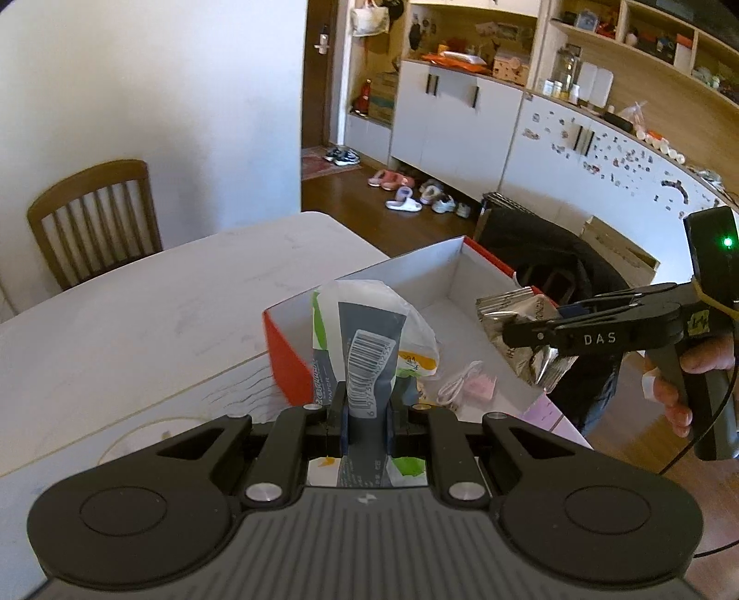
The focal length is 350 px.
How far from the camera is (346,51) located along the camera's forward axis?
7.282 feet

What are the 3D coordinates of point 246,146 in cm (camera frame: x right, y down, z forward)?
(-41.0, -55.5, 104.4)

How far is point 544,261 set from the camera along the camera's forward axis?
0.626 meters

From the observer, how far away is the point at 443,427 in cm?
8.5

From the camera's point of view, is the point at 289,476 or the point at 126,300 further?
the point at 126,300

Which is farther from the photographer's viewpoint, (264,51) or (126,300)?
(264,51)

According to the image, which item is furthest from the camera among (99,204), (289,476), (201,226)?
(201,226)

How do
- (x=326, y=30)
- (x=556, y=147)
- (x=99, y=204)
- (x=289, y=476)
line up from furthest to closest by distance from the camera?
(x=326, y=30)
(x=556, y=147)
(x=99, y=204)
(x=289, y=476)

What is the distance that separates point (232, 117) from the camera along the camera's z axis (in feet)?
3.086

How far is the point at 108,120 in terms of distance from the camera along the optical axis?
27.38 inches

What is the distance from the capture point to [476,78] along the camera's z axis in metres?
1.597

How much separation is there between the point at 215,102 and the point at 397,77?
175.6 centimetres

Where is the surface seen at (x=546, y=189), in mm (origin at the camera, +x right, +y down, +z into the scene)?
(983, -632, 1587)

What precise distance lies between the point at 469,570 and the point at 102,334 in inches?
19.65

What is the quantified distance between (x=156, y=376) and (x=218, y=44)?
0.978m

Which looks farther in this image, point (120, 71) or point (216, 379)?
point (120, 71)

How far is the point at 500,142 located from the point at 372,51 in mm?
1491

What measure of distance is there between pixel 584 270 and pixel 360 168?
7.967ft

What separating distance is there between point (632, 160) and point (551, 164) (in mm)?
465

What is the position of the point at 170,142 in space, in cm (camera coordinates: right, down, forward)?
(-61.6, -51.9, 86.9)

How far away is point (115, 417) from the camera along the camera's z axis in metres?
0.292

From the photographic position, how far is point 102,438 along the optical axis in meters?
0.270

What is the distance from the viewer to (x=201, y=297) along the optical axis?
0.441m
